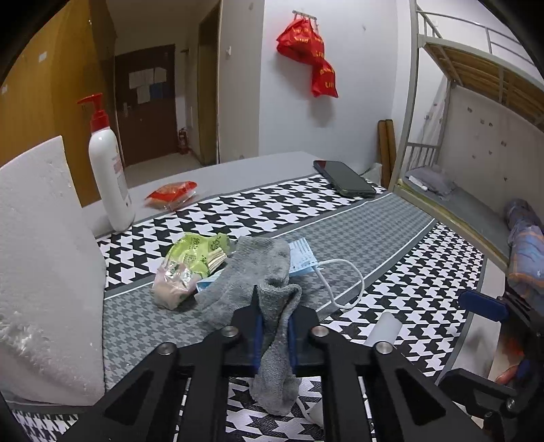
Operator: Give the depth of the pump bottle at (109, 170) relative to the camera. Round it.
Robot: 20 cm
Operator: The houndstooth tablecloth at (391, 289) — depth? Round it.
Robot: 19 cm
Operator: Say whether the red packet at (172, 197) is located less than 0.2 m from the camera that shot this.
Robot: No
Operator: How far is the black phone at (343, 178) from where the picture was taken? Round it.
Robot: 38 cm
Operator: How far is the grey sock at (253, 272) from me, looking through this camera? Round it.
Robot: 13 cm
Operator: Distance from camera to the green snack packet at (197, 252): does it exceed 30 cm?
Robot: No
